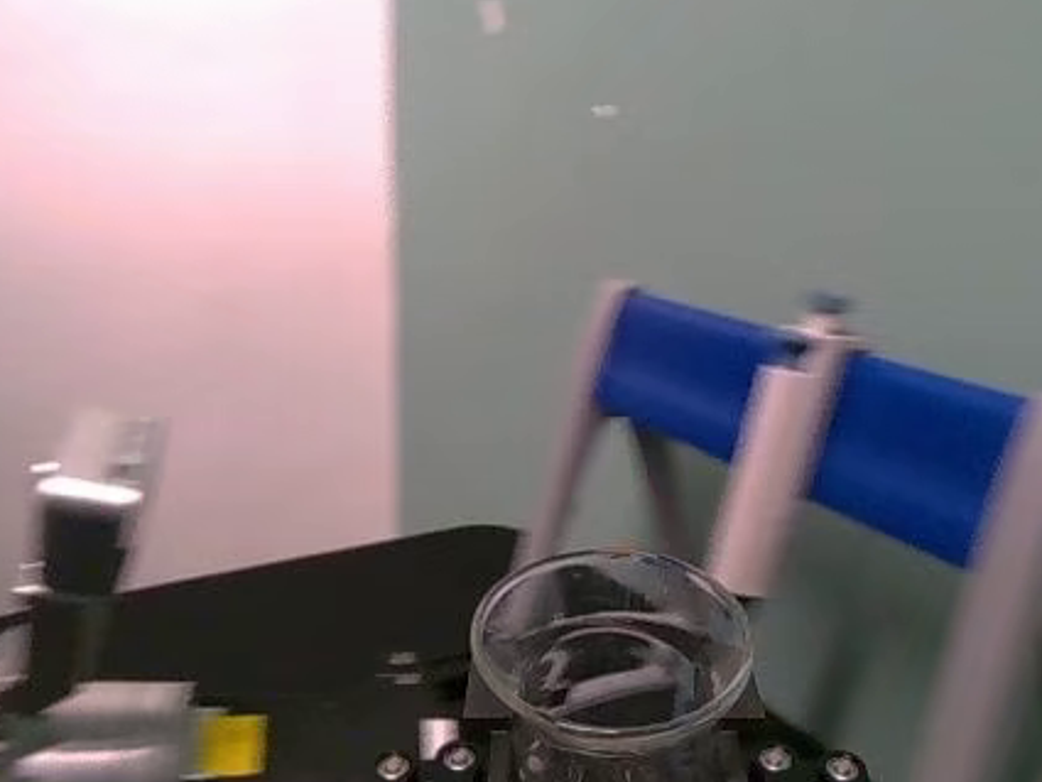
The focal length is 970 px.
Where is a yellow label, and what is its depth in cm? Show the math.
Location: (231, 739)
Edge pixels: (202, 746), (266, 746)
Apparent size = 266 − 202 = 64 px
Actual size ≈ 2.2 cm
Distance = focal length × actual size ÷ apparent size = 970 × 2.2 ÷ 64 = 33.3 cm
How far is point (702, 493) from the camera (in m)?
0.649
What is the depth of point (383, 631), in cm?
69.2
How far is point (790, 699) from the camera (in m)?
0.609
